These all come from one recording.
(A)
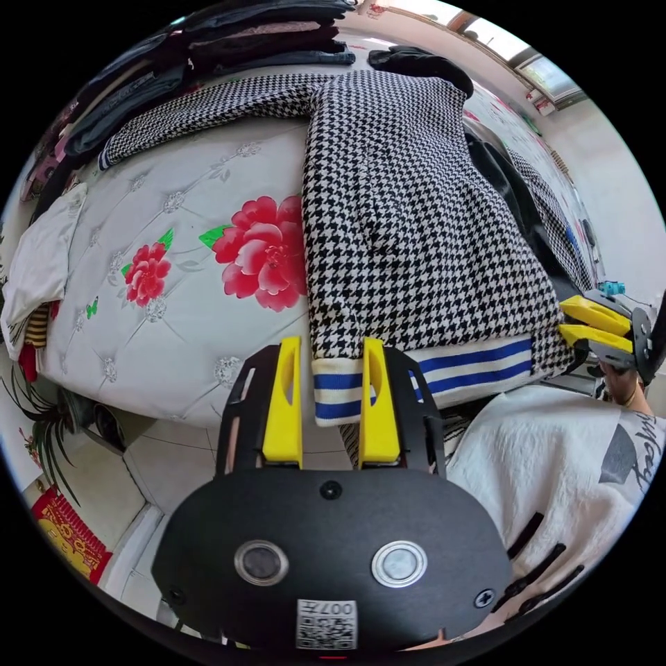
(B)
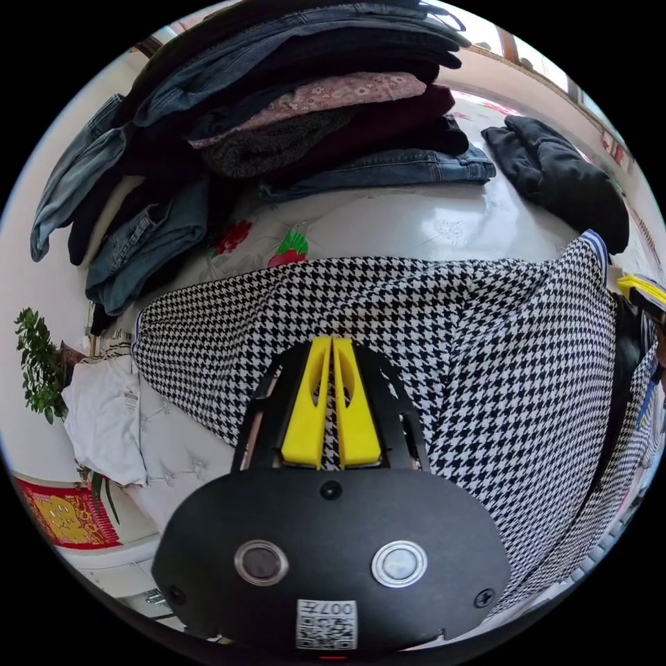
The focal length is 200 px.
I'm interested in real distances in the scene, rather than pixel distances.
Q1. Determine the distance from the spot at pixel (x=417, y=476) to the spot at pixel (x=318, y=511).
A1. Estimated: 1.2 in.

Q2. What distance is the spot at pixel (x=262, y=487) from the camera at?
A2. 1.8 in or so.

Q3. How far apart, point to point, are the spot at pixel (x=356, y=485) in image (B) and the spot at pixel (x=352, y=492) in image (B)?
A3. Just about 0.1 in.

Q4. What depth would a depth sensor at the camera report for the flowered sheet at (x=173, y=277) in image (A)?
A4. Roughly 7.3 in from the viewpoint.

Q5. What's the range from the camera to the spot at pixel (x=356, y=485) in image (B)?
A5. Estimated at 1.8 in.

